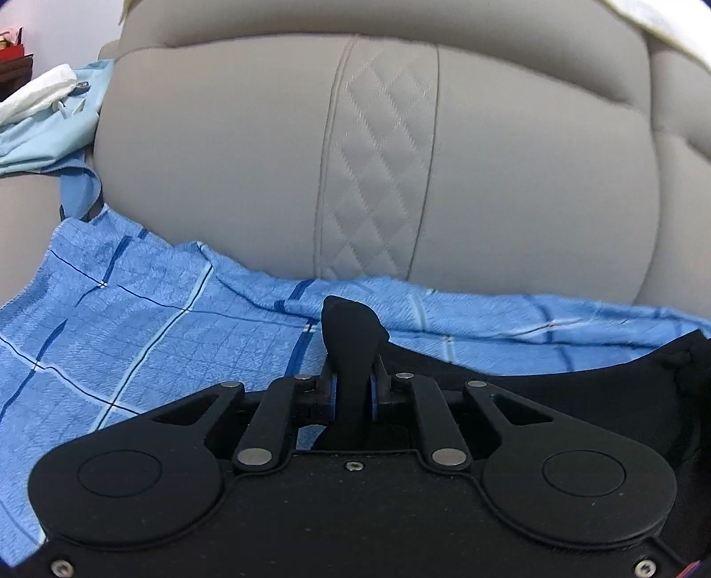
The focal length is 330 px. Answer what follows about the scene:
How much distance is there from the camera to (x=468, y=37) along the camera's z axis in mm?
216

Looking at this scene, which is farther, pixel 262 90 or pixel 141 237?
pixel 141 237

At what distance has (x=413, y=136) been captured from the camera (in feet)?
0.72

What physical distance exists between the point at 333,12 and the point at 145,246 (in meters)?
0.27

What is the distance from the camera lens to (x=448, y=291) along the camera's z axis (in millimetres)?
253

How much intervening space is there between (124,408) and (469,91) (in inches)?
12.42

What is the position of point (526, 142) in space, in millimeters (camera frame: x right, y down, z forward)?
(134, -108, 216)

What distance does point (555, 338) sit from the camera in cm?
21.9

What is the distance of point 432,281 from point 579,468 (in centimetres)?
20.8

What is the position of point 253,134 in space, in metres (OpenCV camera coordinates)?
(-0.078, -0.114, 0.232)

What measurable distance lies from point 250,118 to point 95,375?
0.715 feet

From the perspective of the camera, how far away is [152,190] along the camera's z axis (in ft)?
0.84

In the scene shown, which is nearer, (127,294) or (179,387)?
(179,387)

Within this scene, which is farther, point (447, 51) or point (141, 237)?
point (141, 237)

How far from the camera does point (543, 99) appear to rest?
21.2 cm

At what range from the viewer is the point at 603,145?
21.5cm

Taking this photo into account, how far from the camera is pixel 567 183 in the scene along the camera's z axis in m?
0.22

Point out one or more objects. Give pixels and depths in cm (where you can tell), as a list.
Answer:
- black soft-fabric pants [578,391]
- blue checked bedsheet [133,329]: 20.0 cm
